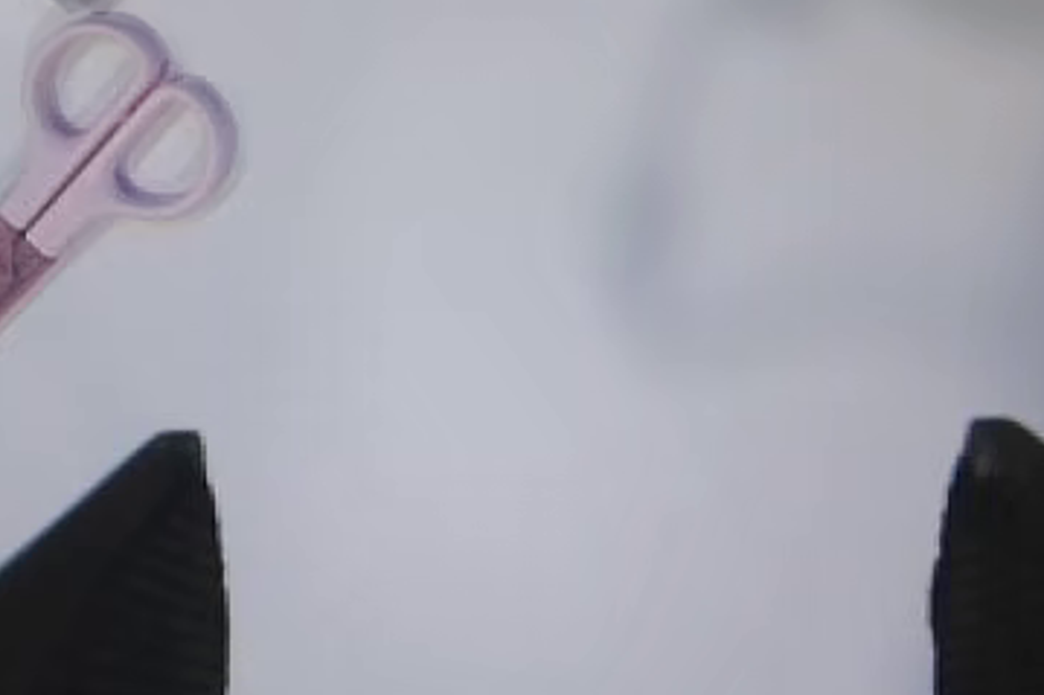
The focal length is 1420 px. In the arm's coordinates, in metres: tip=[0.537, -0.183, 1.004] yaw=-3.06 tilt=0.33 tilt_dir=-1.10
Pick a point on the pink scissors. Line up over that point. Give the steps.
Pink scissors: at (77, 184)
Where the gripper would land: (671, 167)
Offset right in the picture: about -0.142 m
Offset up in the picture: about -0.005 m
Picture right, in the arm's axes = (cos(yaw), sin(yaw)) = (cos(-3.06), sin(-3.06)) = (-0.997, -0.082)
Picture up, in the arm's axes = (-sin(yaw), cos(yaw)) = (0.082, -0.997)
Move = offset right * picture right + offset up * picture up = -0.142 * (-0.997, -0.082) + (-0.005) * (0.082, -0.997) = (0.141, 0.017) m
New position = tip + move = (0.537, -0.183) + (0.141, 0.017) = (0.678, -0.166) m
Length of the move = sqrt(0.141^2 + 0.017^2) = 0.142 m
Lined up already (within 0.02 m)? 0.142 >= 0.02, so no
